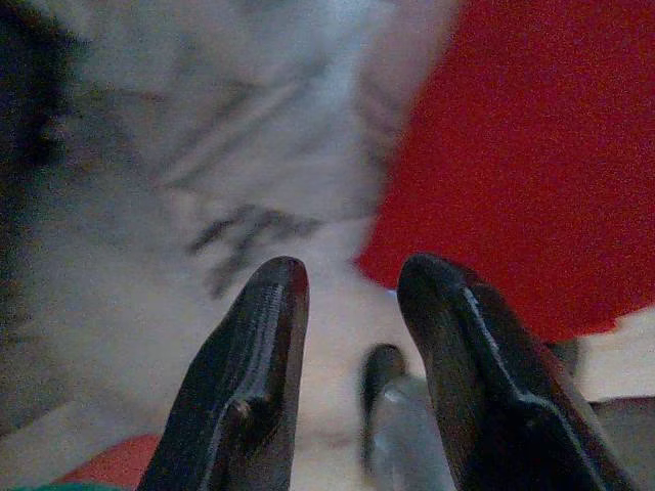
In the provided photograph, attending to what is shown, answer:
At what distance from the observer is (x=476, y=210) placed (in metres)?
0.388

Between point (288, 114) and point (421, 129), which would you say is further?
point (288, 114)

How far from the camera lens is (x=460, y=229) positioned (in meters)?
0.421

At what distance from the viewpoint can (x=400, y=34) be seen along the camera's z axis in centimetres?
39.7

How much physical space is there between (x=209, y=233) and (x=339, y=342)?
266 millimetres

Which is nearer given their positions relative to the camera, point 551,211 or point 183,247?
point 551,211

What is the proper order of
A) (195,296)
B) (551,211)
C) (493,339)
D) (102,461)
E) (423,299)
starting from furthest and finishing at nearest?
(195,296) > (102,461) > (551,211) > (423,299) > (493,339)

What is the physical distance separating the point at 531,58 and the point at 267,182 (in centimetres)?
45.3

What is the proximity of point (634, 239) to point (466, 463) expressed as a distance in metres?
0.365

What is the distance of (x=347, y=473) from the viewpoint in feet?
2.039

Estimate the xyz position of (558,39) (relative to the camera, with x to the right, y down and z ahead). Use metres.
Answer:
(0.136, -0.120, 0.243)

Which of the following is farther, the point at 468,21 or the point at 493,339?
the point at 468,21

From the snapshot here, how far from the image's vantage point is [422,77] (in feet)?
1.317

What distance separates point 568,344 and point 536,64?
1.614 ft

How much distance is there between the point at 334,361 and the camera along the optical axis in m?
0.631

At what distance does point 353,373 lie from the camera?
0.627 m

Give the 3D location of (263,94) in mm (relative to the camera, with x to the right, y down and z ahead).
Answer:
(-105, -234, 658)

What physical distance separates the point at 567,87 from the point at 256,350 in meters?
0.282

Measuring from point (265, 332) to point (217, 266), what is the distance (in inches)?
23.97

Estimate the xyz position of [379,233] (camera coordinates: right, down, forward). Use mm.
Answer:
(63, -10, 522)

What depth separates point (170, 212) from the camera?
0.665 metres

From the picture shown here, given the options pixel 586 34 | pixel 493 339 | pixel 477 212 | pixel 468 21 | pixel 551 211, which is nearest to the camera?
pixel 493 339

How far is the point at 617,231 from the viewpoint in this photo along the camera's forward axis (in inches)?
13.47
